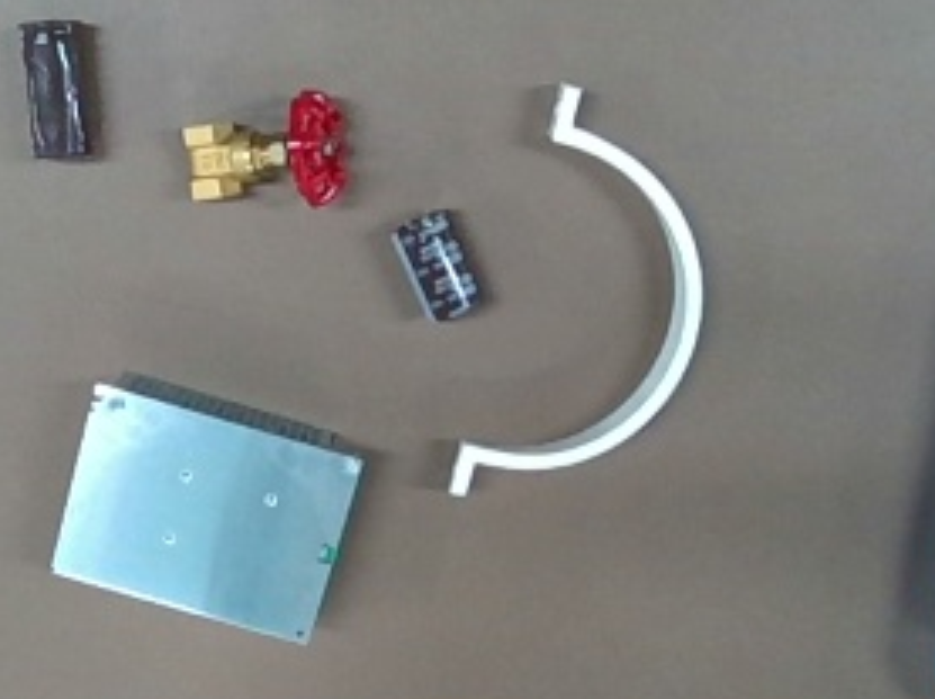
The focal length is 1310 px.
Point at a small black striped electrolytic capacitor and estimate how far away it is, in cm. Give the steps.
Pixel: (437, 268)
Endpoints: (419, 213), (457, 318)
Span in the image = sqrt((457 - 419)**2 + (318 - 213)**2) = 112 px
Real span ~ 5.2 cm
Depth = focal length * real span / span in the image = 1310 * 5.2 / 112 = 60.8 cm
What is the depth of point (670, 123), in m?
0.609
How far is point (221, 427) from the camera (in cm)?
61.4
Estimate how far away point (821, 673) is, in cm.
66.5
